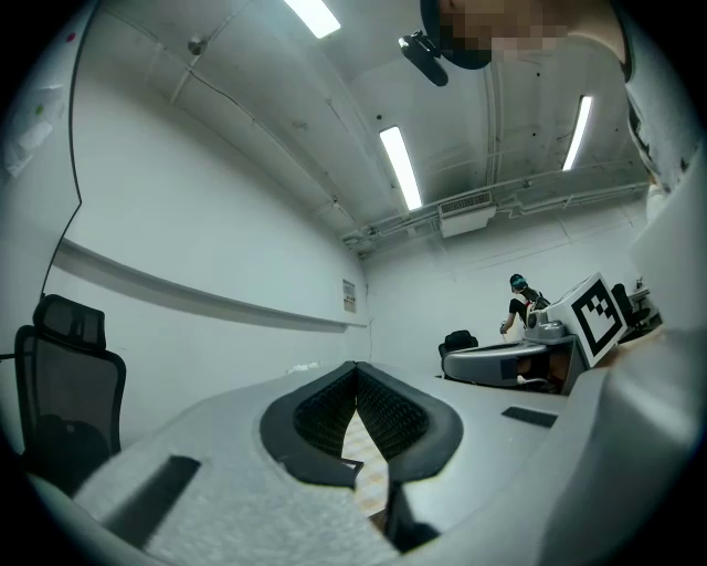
[request] Is the spot at [312, 136] farther from the camera than the spot at [232, 293], or is it the other way around?
[reply] the spot at [312, 136]
[request] Give the depth of the spot at [368, 295] relative to the camera.
[reply] about 342 centimetres
[request] i need the depth for the spot at [499, 290]
[reply] about 232 centimetres
[request] What's the distance from my viewpoint to the spot at [312, 176]?
[reply] about 179 centimetres
[request] What's the depth of the spot at [375, 205] in this frame?
[reply] about 266 centimetres
[request] What is the direct line distance between the spot at [499, 290] and the spot at [447, 299]?
[reply] about 94 centimetres
[request] What's the camera's distance to the spot at [447, 299]?
[reply] about 270 centimetres
[request] Give me the direct distance from the spot at [232, 293] to the spot at [368, 295].
[reply] about 260 centimetres
